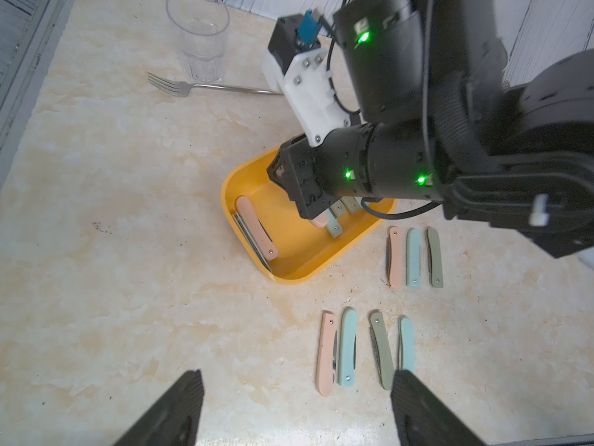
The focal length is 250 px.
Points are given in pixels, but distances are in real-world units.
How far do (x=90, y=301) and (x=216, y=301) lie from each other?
0.471 feet

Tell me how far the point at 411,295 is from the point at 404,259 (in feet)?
0.182

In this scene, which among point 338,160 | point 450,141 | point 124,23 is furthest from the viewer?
point 124,23

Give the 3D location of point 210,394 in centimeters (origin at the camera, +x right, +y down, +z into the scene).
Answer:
(-10.3, 19.0, 28.4)

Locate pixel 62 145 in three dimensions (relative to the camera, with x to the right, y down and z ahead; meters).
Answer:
(-0.312, -0.097, 0.323)

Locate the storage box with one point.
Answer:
(307, 270)

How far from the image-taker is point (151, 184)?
34.1cm

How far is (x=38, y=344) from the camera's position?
0.253 meters

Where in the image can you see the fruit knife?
[319, 223]

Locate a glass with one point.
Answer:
[201,42]

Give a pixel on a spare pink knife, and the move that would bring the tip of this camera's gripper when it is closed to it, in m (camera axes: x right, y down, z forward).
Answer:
(257,232), offset (-0.052, -0.041, 0.257)

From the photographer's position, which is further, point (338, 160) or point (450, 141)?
point (338, 160)

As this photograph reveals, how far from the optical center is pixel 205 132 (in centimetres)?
39.0

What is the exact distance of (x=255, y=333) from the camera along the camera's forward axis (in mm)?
320

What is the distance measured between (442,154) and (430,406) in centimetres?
11.8

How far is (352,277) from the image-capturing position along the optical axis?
0.387 meters

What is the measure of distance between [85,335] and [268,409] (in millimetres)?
226

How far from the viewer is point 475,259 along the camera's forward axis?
47.4cm

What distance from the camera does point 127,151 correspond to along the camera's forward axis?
345mm

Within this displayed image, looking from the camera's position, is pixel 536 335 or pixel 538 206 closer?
pixel 538 206

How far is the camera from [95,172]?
1.064ft

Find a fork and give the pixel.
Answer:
[195,86]
